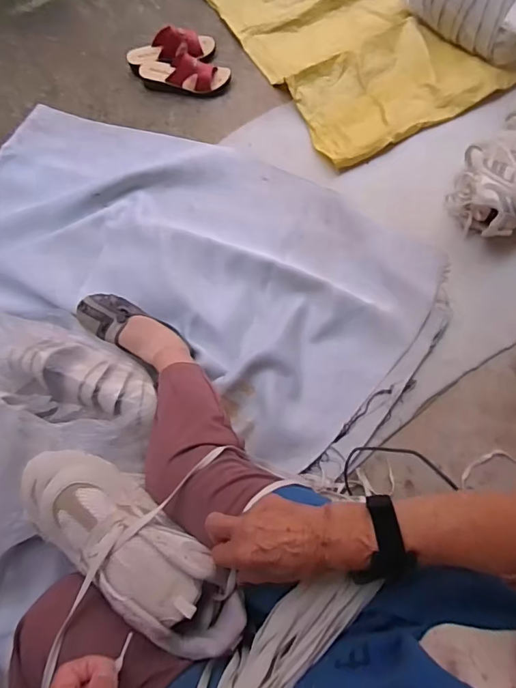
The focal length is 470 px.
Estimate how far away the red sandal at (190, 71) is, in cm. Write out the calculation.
Edges: (140, 65), (231, 80)
Actual size: about 23.0 cm
Size in pixels = sqrt((231 - 140)^2 + (80 - 65)^2) = 92 px
Distance from the camera = focal length * actual size / size in pixels = 470 * 23.0 / 92 = 117.5 cm
